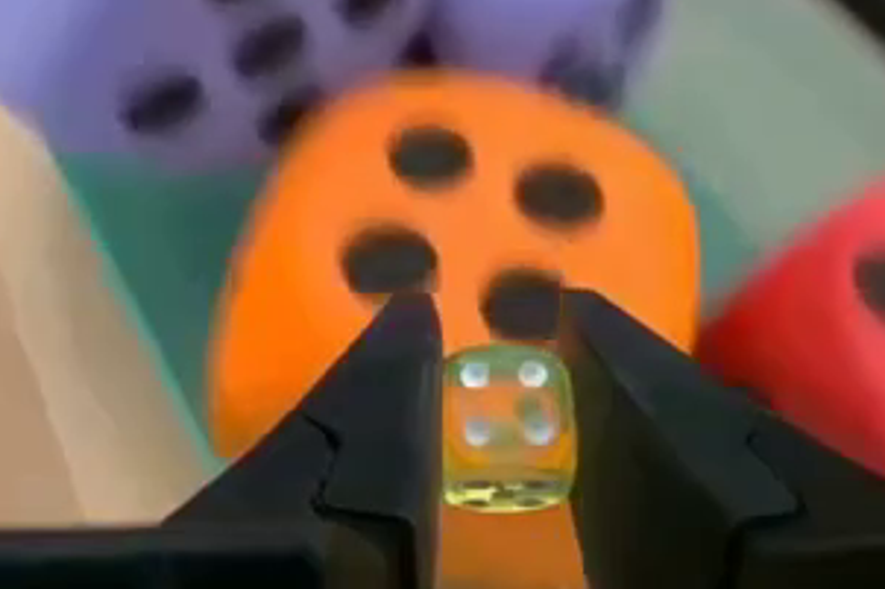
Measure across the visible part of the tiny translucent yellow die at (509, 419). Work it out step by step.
Actual size: about 1.7 cm
Opposite edges: (509, 344), (509, 511)
Apparent size = 511 - 344 = 167 px
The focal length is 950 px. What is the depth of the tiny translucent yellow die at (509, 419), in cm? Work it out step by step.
Distance = focal length * actual size / apparent size = 950 * 1.7 / 167 = 9.7 cm
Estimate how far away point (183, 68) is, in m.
0.173
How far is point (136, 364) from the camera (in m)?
0.229
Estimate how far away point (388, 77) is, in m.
0.204
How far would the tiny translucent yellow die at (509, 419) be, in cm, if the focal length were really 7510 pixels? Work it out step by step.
Distance = focal length * actual size / apparent size = 7510 * 1.7 / 167 = 76.4 cm
